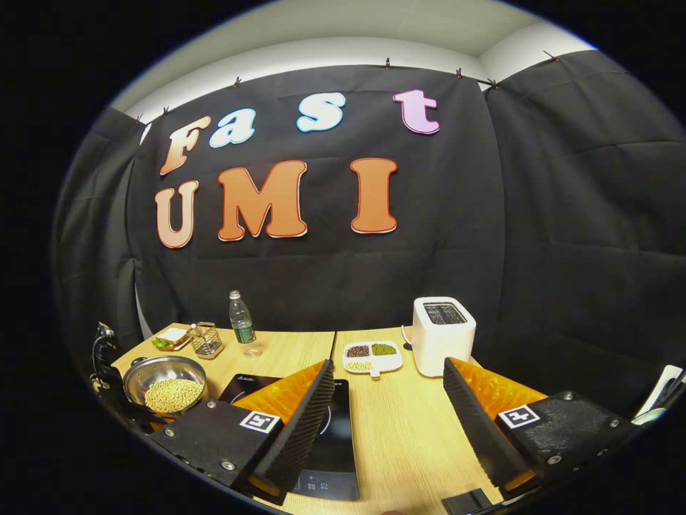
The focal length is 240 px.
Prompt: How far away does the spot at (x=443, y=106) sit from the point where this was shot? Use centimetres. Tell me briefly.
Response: 73.0cm.

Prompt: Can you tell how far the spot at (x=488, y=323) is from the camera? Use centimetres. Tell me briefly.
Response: About 79.2cm.

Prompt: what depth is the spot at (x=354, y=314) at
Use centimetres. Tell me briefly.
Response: Its depth is about 83.9cm.

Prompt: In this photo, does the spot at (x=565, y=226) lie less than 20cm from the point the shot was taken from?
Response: no

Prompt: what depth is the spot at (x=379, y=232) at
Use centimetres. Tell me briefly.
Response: It's 79.9cm away.

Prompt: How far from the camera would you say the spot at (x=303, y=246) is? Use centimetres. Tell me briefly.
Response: 81.4cm, roughly.

